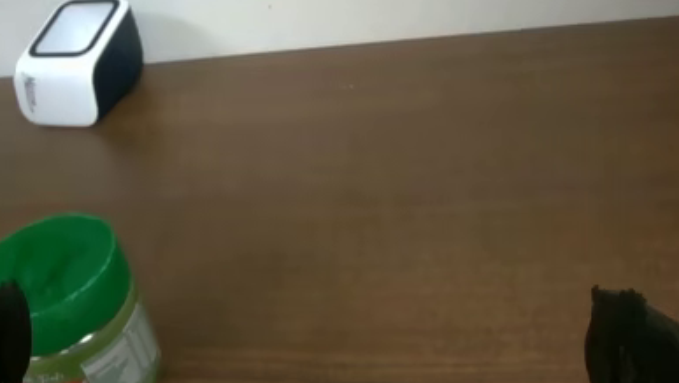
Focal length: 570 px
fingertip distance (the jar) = 182 mm
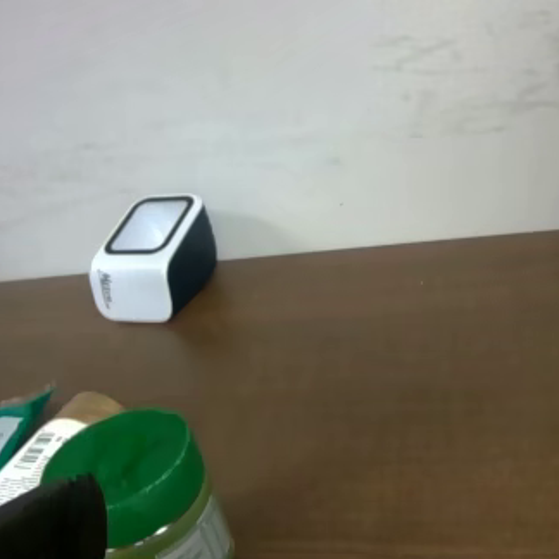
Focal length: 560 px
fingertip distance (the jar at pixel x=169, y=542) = 183 mm
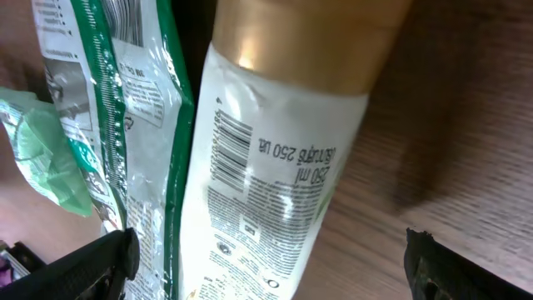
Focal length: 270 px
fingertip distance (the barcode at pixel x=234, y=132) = 45 mm
